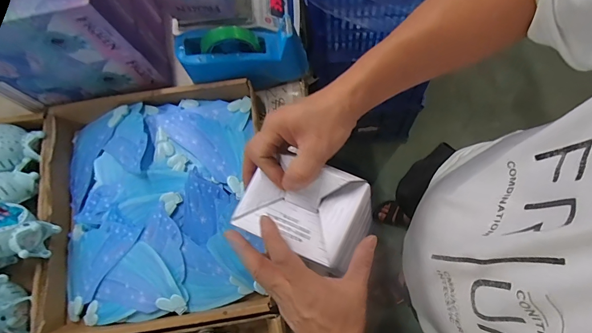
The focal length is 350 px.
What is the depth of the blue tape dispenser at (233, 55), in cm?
58.9
